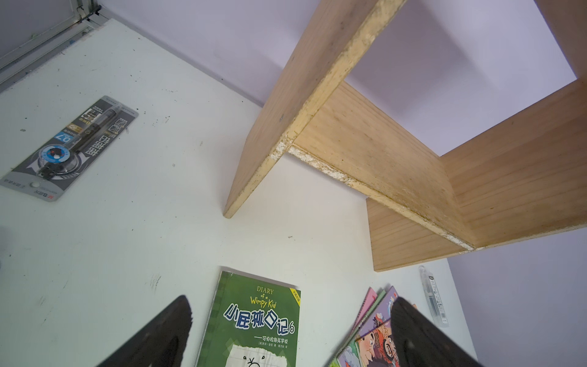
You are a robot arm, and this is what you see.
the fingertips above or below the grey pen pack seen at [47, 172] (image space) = below
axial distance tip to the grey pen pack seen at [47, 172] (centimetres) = 18.6
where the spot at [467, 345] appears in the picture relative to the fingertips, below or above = below
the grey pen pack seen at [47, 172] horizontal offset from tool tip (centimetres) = 31.9 to the left
